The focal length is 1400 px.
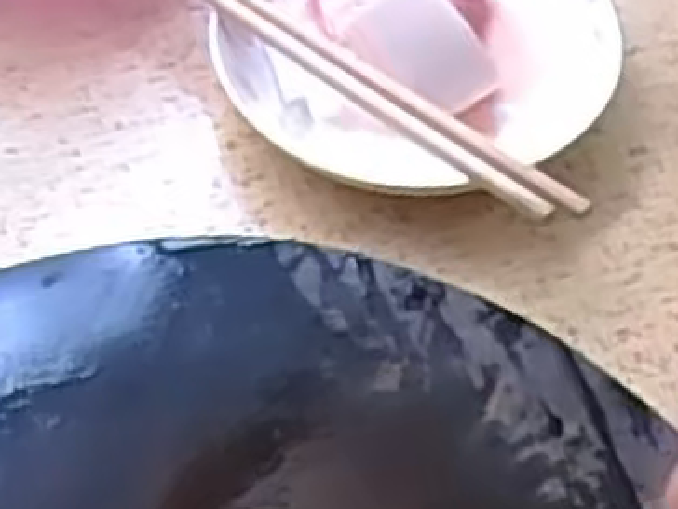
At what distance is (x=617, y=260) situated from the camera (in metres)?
0.564

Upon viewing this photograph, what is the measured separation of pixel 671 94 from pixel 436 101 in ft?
0.376

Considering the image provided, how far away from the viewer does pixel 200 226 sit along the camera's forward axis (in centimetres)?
57.6

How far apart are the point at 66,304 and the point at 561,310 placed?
19.0cm

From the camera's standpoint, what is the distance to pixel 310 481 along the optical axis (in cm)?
44.5

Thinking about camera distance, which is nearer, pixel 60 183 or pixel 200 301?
pixel 200 301

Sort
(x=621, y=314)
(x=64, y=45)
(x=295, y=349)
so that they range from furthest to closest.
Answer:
(x=64, y=45) > (x=621, y=314) > (x=295, y=349)

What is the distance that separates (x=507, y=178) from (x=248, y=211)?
0.109 meters

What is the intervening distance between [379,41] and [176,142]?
0.314 feet

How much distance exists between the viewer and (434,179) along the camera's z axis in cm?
54.6

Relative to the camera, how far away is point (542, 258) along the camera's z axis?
0.564 m

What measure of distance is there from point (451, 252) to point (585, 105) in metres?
0.098

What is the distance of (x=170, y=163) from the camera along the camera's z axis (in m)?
0.586

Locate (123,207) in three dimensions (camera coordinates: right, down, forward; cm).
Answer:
(-8.9, -1.9, 57.5)

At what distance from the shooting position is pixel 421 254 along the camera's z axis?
562mm

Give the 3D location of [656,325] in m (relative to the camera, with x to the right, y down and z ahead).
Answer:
(0.121, 0.027, 0.545)

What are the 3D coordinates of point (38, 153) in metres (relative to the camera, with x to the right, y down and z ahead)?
(-0.127, -0.042, 0.588)

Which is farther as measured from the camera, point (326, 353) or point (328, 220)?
point (328, 220)

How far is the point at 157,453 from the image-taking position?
44.7 cm

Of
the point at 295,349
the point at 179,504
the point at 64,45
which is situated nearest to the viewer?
the point at 179,504

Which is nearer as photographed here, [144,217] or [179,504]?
[179,504]

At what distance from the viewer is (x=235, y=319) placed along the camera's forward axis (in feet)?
1.598

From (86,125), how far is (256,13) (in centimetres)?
8.7
